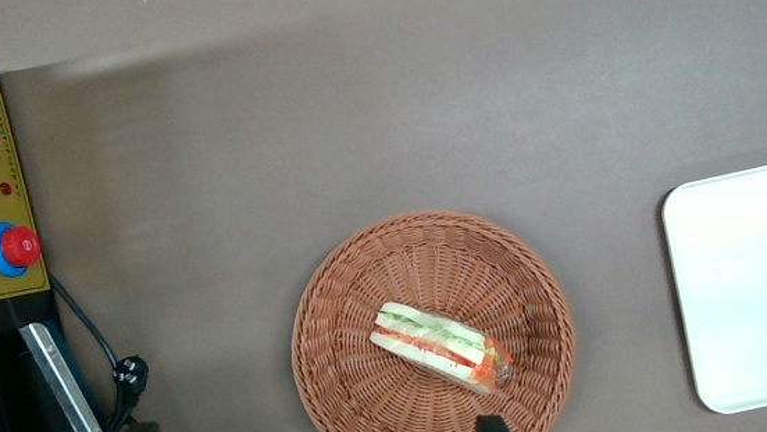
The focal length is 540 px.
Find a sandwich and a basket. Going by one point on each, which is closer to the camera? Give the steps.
Sandwich: at (436, 346), depth ≈ 51.7 cm
Basket: at (381, 425), depth ≈ 60.4 cm
Depths: 51.7 < 60.4
Answer: sandwich
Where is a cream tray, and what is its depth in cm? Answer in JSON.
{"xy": [762, 279], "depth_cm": 59.9}
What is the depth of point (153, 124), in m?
0.612
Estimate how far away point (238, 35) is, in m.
0.605
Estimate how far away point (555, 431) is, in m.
0.617
